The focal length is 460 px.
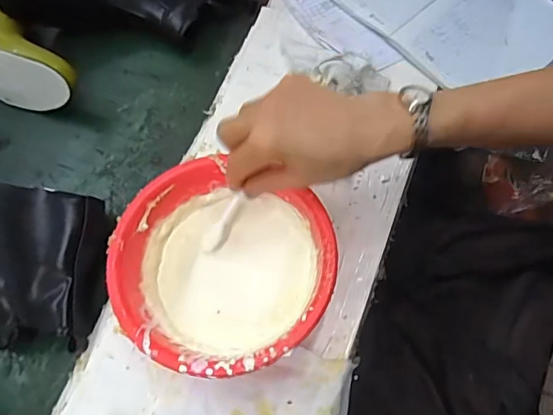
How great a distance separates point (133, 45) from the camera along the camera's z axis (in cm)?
63.4

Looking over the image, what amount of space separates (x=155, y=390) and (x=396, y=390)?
24.0cm

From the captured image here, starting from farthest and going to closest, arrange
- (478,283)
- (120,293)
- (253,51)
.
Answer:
(253,51)
(478,283)
(120,293)

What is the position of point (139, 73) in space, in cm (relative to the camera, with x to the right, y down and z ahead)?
(-17.4, -17.1, 62.1)

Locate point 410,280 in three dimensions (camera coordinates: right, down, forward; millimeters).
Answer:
(153, 83, 508)

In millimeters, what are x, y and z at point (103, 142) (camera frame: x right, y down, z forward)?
(-208, -79, 588)

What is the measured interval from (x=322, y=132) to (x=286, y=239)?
143 mm

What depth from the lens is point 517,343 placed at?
37.2 centimetres

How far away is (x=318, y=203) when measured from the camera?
0.411 metres

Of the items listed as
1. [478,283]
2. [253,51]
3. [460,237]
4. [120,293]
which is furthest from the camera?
[253,51]

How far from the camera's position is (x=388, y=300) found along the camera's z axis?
1.675 feet

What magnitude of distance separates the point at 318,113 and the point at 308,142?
0.022 m

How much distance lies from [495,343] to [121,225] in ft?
1.140

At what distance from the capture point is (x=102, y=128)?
596 mm

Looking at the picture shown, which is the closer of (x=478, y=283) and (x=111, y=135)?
(x=478, y=283)

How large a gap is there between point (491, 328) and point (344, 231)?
0.170m

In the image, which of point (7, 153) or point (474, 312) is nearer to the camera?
point (474, 312)

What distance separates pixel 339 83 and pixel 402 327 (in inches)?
11.04

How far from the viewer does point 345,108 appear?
34.3 centimetres

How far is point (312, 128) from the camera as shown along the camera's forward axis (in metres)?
0.338

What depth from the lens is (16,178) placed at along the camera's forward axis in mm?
581

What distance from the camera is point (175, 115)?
1.927 feet
